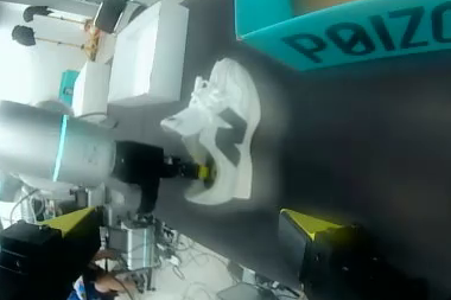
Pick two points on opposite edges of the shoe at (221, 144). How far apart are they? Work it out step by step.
Real size ≈ 25.5 cm
Opposite edges: (199, 77), (240, 199)
Size in pixels = √((240 - 199)² + (199 - 77)²) = 129 px
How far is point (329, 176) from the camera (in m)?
0.34
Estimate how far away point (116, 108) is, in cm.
114.6
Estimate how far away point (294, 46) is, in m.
0.31
